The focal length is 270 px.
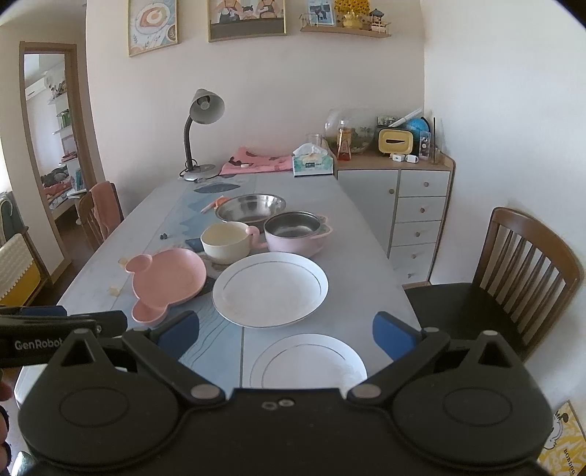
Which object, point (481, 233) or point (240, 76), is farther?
point (240, 76)

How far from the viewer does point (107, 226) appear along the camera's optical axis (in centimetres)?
126.1

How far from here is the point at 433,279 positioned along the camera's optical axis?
1.454 m

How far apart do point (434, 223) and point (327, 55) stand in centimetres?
103.4

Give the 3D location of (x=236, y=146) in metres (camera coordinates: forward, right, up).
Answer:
(1.361, -0.272, 0.550)

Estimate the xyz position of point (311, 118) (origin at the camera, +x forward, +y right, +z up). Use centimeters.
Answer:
(130.4, 12.5, 68.4)

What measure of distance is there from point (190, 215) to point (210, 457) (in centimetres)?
87.3

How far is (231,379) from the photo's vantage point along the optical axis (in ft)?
1.173

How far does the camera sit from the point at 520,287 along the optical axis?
2.390ft

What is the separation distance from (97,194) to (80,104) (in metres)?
1.985

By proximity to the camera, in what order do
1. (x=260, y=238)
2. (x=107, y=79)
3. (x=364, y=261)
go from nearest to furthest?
1. (x=364, y=261)
2. (x=260, y=238)
3. (x=107, y=79)

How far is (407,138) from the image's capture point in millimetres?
1185

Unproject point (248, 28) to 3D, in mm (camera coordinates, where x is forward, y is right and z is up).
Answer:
(1006, -190, 1088)

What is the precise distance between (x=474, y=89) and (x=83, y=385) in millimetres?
1377

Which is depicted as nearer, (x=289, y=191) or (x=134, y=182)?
(x=289, y=191)

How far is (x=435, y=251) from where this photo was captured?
1.389m

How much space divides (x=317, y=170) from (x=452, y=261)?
2.804 feet

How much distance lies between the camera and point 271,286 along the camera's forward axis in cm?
53.2

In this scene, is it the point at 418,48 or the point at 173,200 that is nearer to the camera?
the point at 173,200

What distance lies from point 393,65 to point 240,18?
83.7 cm

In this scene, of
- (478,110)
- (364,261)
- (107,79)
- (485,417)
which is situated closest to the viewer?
(485,417)

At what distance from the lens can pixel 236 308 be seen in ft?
1.575

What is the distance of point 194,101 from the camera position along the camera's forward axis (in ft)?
2.989
